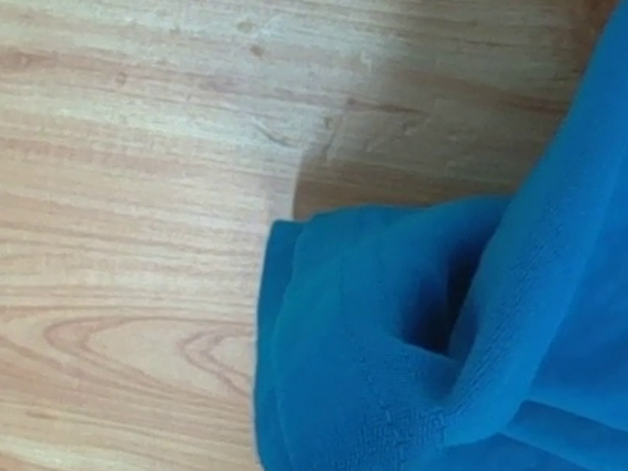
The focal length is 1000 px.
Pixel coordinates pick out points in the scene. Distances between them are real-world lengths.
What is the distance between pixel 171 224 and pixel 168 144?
24 mm

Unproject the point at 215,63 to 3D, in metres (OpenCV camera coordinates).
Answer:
(-0.027, -0.046, 0.281)

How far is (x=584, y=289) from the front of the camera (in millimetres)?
280

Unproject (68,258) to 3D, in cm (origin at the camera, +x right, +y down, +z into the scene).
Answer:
(-7.4, 0.7, 30.4)

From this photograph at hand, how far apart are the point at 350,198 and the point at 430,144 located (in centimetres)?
2.7

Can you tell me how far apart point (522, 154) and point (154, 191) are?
106mm

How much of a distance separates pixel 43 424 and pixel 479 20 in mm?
186

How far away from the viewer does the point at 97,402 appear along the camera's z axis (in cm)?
32.1

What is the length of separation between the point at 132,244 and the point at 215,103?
0.050m

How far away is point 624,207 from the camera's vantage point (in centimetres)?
27.5

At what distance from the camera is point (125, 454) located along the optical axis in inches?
12.84

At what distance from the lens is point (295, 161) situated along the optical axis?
288 millimetres

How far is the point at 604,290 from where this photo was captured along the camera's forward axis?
0.921 feet

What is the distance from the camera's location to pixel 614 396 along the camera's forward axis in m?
0.278

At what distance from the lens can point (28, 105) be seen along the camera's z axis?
0.289m

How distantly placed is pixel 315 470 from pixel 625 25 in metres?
0.153

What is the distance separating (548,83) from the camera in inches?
10.80

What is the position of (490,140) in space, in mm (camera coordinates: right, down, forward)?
(49, -26, 281)
